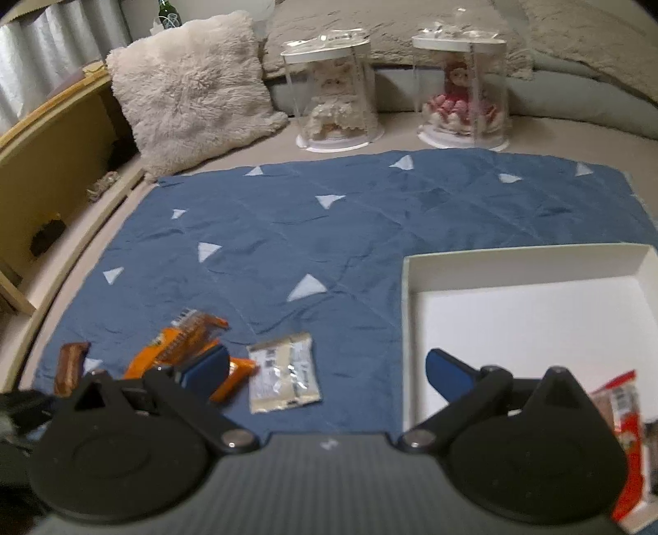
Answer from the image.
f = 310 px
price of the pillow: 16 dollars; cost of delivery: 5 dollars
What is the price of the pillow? The pillow's price is 16 dollars.
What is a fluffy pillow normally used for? It is normally used for resting your head or back on and for decorating a bed or sofa.
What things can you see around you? I can see a blue quilt with white triangles, a fluffy pillow, two clear display cases with dolls, several small packets, and a white open box.
Range to the point at x=389, y=216 in inches? 15.1 inches
Depth to the cream sachet at pixel x=283, y=371, please. Use inches. 10.8 inches
What is the depth value of the white cardboard tray at pixel x=523, y=264 in inches? 10.3 inches
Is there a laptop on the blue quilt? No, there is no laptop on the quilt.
Along the viewing direction, how far away is the point at x=311, y=179 in inches? 19.0 inches
